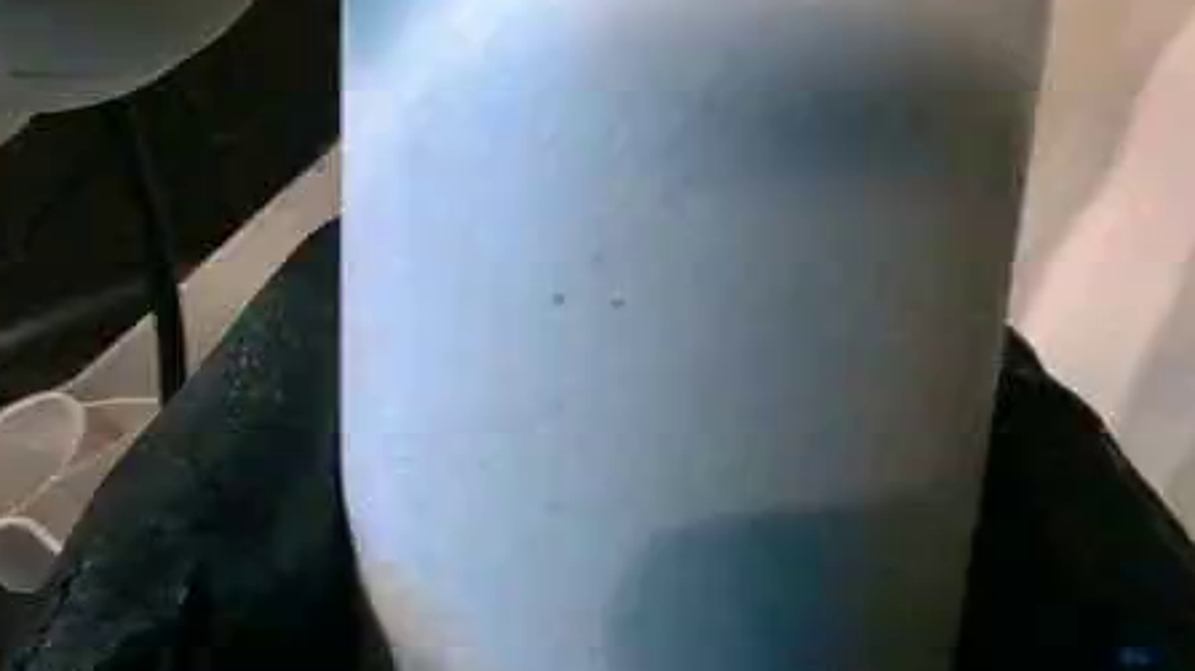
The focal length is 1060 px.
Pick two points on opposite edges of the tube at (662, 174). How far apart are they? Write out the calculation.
Physical size ≈ 4.1 cm
Edge pixels: (347, 173), (1020, 177)
Apparent size = √((1020 − 347)² + (177 − 173)²) = 673 px
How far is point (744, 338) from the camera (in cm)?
5.9
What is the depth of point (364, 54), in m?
0.067
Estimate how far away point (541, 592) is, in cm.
6.3
